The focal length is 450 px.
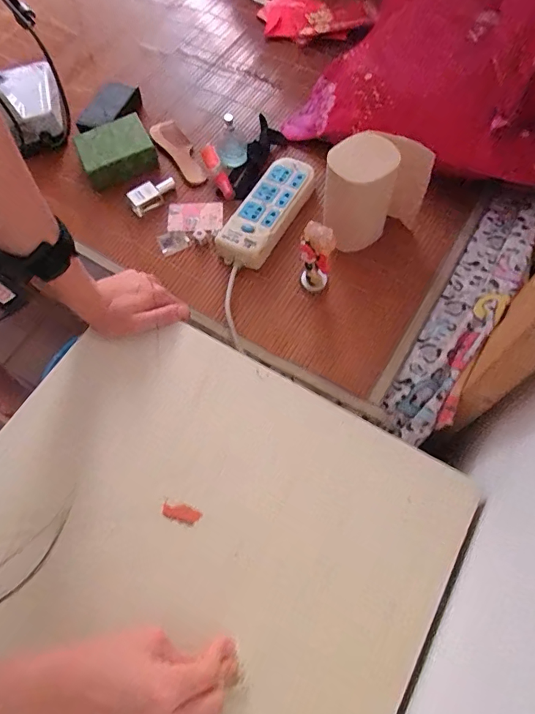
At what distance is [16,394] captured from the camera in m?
1.018

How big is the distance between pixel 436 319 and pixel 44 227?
0.484 metres

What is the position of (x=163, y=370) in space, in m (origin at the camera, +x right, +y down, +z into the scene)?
(-0.123, 0.016, 0.538)

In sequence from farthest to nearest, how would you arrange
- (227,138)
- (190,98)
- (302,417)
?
(190,98) → (227,138) → (302,417)

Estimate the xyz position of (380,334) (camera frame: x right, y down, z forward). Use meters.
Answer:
(0.160, -0.032, 0.641)

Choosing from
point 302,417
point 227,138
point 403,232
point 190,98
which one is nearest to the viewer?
point 302,417

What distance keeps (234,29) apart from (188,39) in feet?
0.350

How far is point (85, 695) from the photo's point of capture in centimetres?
29.7

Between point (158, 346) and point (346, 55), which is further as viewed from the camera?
point (346, 55)

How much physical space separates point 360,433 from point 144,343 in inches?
10.62

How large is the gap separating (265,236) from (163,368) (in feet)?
0.858

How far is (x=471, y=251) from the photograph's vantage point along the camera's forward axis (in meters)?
0.664

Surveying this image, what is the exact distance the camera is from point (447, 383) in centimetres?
56.0

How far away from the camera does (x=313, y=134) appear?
2.542 feet

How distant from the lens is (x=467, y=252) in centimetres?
66.6

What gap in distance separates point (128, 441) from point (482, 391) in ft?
1.355

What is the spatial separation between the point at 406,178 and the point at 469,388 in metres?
0.314

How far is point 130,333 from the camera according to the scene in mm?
528

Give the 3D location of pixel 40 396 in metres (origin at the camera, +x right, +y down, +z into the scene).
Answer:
(-0.261, 0.045, 0.519)

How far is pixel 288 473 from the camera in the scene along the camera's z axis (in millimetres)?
504

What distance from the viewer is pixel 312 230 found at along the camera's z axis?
0.590 meters

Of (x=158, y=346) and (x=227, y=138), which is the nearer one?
(x=158, y=346)

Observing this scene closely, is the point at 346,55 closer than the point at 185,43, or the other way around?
the point at 346,55
